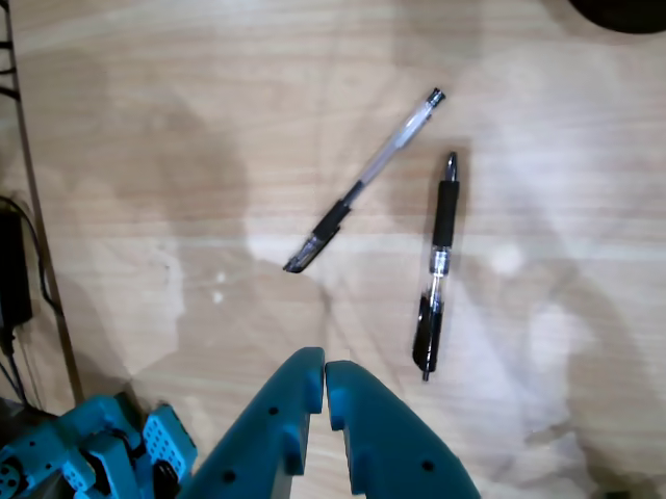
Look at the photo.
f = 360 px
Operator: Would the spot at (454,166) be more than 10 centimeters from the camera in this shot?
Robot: Yes.
